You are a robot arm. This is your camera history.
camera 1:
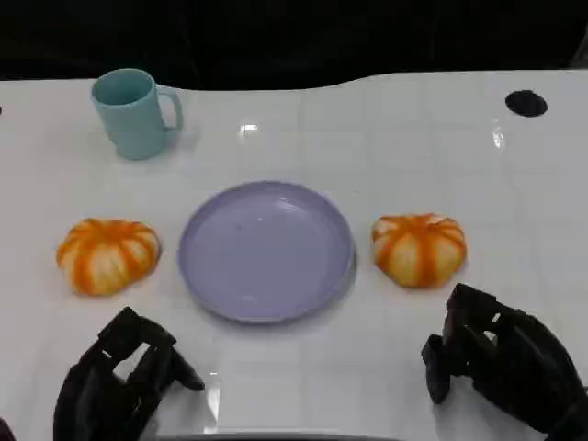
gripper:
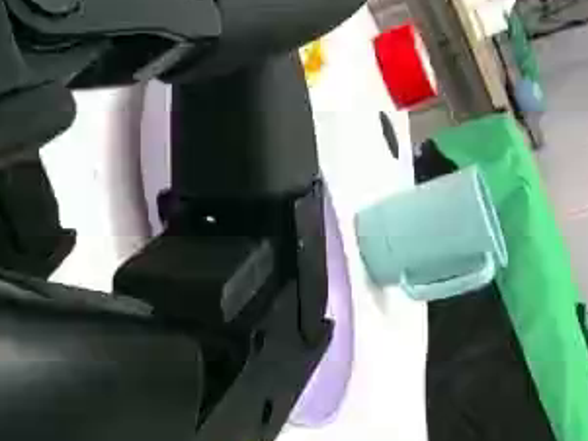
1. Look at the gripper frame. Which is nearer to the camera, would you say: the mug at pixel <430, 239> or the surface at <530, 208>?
The mug at pixel <430, 239>.
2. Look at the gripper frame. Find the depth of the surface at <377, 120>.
Roughly 78.0 centimeters.
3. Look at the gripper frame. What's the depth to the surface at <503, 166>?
Roughly 116.6 centimeters.
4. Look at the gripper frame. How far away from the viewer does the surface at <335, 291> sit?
Roughly 42.8 centimeters.
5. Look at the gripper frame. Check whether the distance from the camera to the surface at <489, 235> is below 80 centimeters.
Yes.
